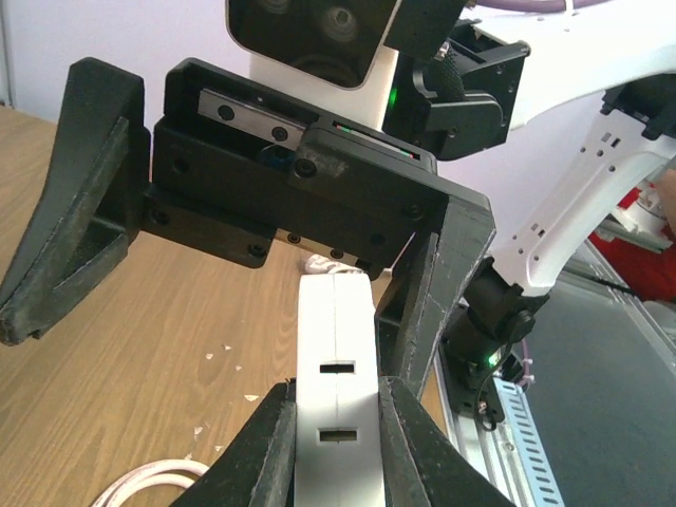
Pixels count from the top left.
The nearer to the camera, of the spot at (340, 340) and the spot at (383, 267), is the spot at (340, 340).
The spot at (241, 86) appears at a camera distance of 5.7 in.
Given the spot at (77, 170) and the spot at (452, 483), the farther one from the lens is the spot at (77, 170).
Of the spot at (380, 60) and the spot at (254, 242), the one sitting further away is the spot at (254, 242).
